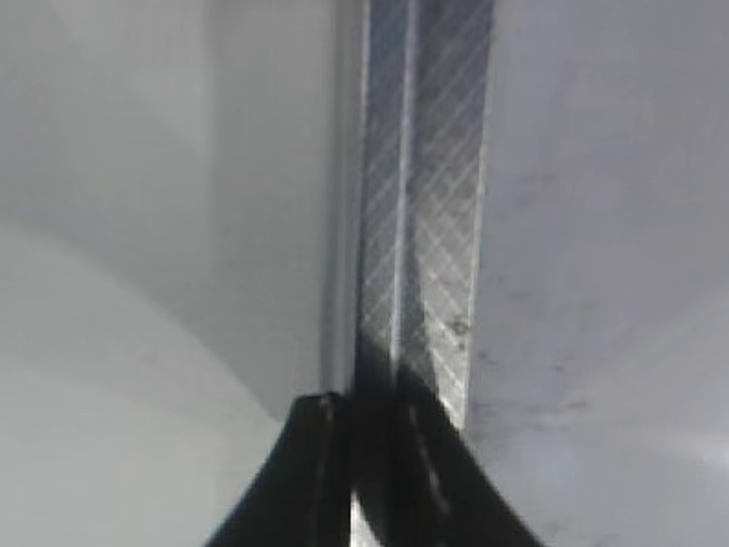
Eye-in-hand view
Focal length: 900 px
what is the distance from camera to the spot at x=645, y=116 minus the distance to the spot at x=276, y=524 ~1.2 inches
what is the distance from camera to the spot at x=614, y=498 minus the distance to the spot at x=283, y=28 ~1.3 inches
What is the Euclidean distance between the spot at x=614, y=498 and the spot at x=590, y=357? ~1.0 inches
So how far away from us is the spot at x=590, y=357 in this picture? ~5.1 inches
